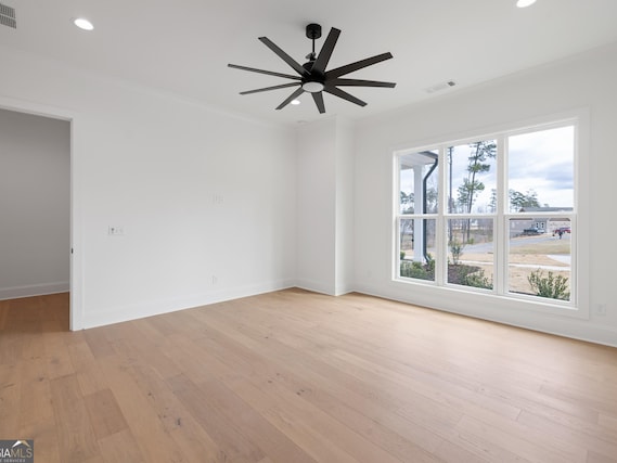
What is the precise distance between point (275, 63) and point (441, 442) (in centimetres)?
362

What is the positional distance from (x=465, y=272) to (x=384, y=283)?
4.12ft

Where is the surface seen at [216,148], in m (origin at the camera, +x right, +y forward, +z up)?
(-1.41, 4.75, 1.28)

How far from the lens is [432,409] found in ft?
6.84

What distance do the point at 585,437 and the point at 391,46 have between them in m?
3.36

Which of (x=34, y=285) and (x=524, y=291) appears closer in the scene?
(x=524, y=291)

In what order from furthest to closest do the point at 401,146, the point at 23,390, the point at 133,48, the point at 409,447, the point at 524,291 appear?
the point at 401,146 > the point at 524,291 > the point at 133,48 > the point at 23,390 > the point at 409,447

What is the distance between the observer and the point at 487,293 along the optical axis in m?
4.03

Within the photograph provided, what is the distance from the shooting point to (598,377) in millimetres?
2484

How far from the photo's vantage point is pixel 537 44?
3002 mm

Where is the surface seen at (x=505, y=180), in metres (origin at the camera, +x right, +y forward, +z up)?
(2.52, 3.91, 0.65)

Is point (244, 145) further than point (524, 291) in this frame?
Yes

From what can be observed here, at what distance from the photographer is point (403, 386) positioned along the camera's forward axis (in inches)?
93.4

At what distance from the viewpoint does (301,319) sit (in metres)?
3.97

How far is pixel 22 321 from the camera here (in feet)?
12.6

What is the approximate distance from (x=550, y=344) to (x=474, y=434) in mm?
2009

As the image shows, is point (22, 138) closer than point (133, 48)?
No

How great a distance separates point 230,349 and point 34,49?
11.9 ft

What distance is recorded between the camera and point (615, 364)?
2.69 meters

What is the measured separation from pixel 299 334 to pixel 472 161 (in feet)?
10.8

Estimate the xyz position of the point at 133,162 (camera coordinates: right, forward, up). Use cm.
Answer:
(-222, 394, 88)

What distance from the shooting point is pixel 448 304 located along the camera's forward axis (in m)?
4.31

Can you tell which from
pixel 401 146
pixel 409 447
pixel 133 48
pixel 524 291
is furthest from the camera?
pixel 401 146
